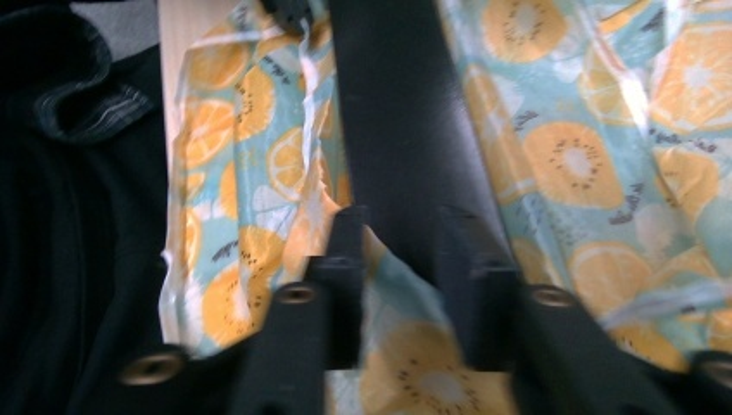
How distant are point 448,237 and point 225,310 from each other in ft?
0.411

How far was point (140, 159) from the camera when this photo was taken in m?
0.283

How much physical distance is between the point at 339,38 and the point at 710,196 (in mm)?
183

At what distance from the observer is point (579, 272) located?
162mm

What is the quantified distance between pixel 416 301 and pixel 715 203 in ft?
0.447

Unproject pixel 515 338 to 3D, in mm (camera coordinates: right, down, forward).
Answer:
(29, 25, 73)

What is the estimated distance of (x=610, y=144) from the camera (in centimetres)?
18.0

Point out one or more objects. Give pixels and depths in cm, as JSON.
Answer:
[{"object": "dark sleeve", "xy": [78, 111], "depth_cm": 27.9}, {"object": "box", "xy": [404, 147], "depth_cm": 16.4}]

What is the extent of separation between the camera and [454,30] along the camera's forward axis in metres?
0.211

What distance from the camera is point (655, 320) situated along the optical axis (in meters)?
0.149

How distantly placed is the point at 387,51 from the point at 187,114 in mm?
128

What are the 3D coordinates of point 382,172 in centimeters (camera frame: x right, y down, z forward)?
(0.7, -1.5, 16.2)

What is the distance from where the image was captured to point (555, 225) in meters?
0.170

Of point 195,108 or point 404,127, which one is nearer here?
point 404,127

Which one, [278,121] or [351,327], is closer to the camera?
[351,327]

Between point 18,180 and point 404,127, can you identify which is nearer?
point 404,127

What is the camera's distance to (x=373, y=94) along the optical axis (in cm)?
17.6

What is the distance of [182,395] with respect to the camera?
5.2 cm
